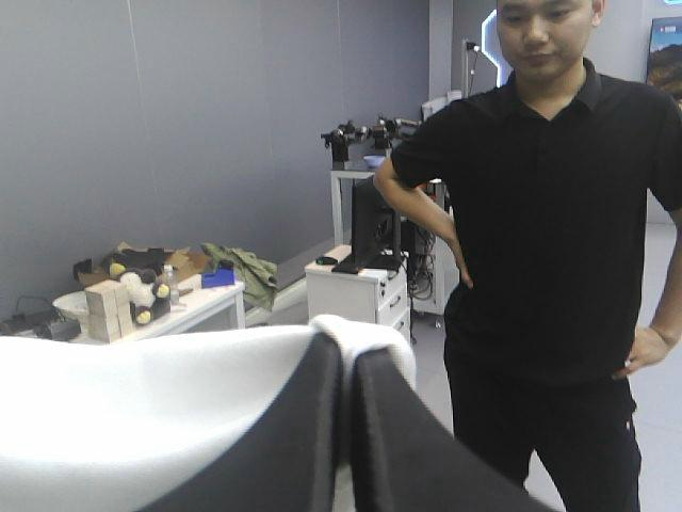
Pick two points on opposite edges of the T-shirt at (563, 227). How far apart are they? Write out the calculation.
Actual span ≈ 54.7 cm
Opposite edges: (527, 106), (608, 375)
Span in pixels = √((608 - 527)² + (375 - 106)²) = 281 px
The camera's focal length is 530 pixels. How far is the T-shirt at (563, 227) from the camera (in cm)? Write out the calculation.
Depth = focal length · actual span / span in pixels = 530 · 54.7 / 281 = 103.2 cm
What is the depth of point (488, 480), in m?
0.066
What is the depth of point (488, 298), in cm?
111.1
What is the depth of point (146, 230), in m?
2.708
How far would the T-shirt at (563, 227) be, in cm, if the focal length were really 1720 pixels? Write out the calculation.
Depth = focal length · actual span / span in pixels = 1720 · 54.7 / 281 = 334.8 cm
